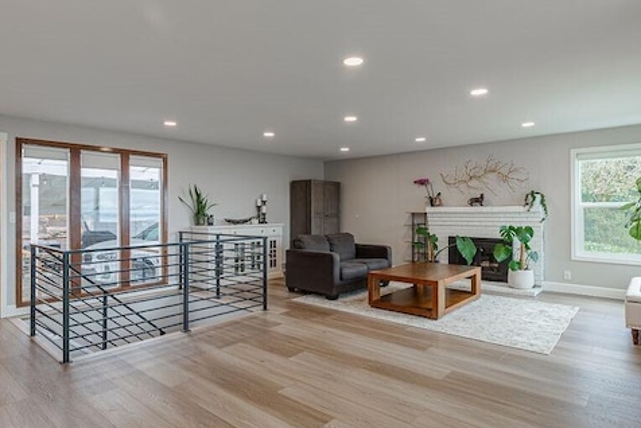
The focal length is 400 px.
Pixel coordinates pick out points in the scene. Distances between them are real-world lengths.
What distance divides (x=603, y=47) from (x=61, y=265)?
4.71 metres

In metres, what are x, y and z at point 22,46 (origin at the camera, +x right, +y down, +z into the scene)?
(-2.07, -1.16, 2.71)

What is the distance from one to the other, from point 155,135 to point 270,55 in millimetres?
3609

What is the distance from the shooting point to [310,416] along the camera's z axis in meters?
2.42

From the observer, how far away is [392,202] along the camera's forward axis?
26.4ft

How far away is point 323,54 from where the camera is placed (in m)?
2.95

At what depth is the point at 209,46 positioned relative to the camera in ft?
9.09

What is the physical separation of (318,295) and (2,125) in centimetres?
449

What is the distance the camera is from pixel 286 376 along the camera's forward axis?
118 inches

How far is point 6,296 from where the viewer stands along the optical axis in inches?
181

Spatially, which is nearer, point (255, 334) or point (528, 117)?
point (255, 334)

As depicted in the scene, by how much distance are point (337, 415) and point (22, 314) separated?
4330mm

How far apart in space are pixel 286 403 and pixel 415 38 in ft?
8.39

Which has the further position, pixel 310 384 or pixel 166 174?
pixel 166 174

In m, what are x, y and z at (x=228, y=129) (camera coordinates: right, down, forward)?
(-1.31, -1.19, 5.59)

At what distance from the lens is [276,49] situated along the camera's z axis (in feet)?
9.31

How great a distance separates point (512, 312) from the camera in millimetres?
4849

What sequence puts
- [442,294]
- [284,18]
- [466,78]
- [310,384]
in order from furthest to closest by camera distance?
[442,294], [466,78], [310,384], [284,18]

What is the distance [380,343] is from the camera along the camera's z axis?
374 centimetres

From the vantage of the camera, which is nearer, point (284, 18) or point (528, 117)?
point (284, 18)

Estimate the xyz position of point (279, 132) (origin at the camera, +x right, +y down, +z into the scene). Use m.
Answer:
(-0.61, -1.19, 5.85)

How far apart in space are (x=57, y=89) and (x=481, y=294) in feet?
19.1

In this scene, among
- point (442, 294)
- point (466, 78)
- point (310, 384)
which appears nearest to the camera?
point (310, 384)
